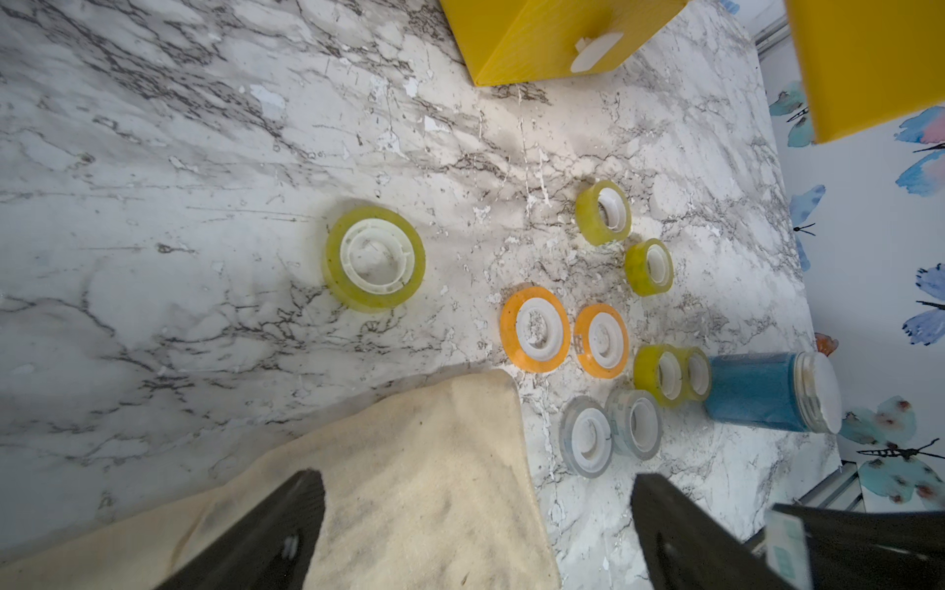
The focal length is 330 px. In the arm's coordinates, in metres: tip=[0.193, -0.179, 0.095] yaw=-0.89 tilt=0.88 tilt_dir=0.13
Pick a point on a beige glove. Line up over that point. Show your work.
Beige glove: at (408, 460)
Spot straight below the gripper: (391, 449)
Offset right in the picture ≈ 0.009 m
Offset up in the picture ≈ -0.006 m
Picture right, in the arm's axes = (cos(yaw), sin(yaw)) = (cos(-0.89), sin(-0.89)) = (0.629, -0.777)
Picture up, in the arm's axes = (-sin(yaw), cos(yaw)) = (0.777, 0.629)
Move = offset right × picture right + offset up × picture up = 0.009 × (0.629, -0.777) + (-0.006) × (0.777, 0.629) = (0.001, -0.011) m
Goal = tip + move = (0.193, -0.179) + (0.001, -0.011) = (0.194, -0.190) m
Distance to move = √(0.001² + (-0.011)²) = 0.011 m
Lined up before the move (within 0.02 m)? 0.011 < 0.02, so yes
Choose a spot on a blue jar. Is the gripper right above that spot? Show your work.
Blue jar: at (768, 390)
Spot straight below the gripper: (391, 449)
Offset right in the picture ≈ 0.306 m
Offset up in the picture ≈ 0.025 m
Picture right, in the arm's axes = (cos(yaw), sin(yaw)) = (cos(-0.89), sin(-0.89)) = (0.629, -0.777)
Picture up, in the arm's axes = (-sin(yaw), cos(yaw)) = (0.777, 0.629)
Move = offset right × picture right + offset up × picture up = 0.306 × (0.629, -0.777) + 0.025 × (0.777, 0.629) = (0.212, -0.222) m
Goal = tip + move = (0.193, -0.179) + (0.212, -0.222) = (0.405, -0.401) m
Distance to move = √(0.212² + (-0.222)²) = 0.307 m
Lined up (within 0.02 m)? 0.307 ≥ 0.02, so no
